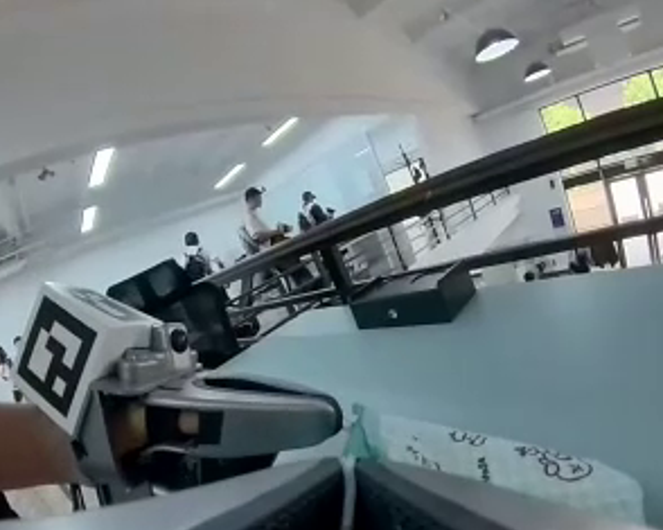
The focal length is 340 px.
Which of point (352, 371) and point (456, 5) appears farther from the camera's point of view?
point (456, 5)

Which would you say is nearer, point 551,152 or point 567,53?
point 551,152

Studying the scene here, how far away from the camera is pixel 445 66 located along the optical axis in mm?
5594

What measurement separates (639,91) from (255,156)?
23.065 feet

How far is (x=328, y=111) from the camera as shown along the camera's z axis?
420.0 centimetres

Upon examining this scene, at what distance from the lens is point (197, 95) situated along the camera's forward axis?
3049mm

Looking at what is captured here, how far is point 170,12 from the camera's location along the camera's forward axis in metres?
2.838

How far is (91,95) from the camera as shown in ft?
8.047

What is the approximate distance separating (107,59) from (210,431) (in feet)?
11.822

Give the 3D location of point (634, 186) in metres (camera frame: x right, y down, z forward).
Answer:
(5.382, -1.511, 4.789)

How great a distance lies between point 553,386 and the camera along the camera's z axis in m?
0.329

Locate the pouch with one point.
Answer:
(504, 463)

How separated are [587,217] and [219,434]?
6.971 meters

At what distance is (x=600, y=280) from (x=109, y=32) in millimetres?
3858

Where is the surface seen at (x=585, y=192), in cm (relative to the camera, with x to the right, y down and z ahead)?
(458.3, -138.4, 527.0)

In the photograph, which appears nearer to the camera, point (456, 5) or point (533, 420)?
point (533, 420)

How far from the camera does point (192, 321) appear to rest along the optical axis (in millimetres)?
1336

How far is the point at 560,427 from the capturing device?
27.1 cm
